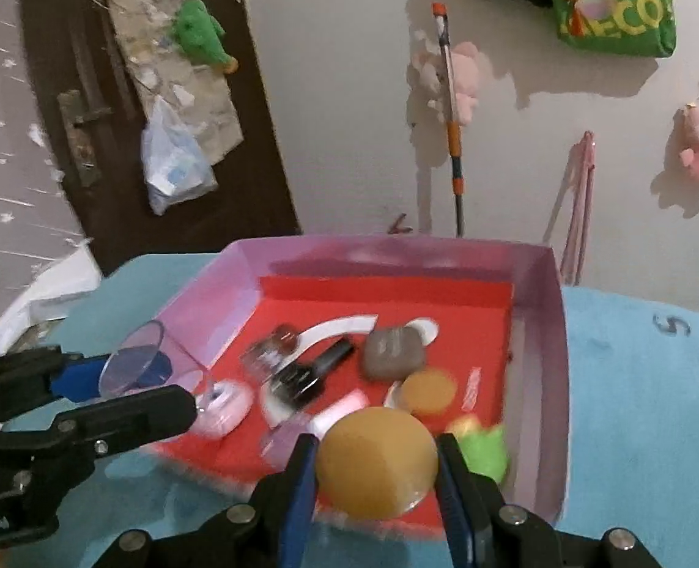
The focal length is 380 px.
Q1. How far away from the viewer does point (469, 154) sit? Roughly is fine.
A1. 108cm

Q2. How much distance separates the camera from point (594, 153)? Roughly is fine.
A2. 85cm

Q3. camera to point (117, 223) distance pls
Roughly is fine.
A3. 83cm

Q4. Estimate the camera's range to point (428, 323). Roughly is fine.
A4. 32cm

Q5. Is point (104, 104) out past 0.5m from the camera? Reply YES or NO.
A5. YES

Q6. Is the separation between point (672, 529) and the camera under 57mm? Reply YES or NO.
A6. NO

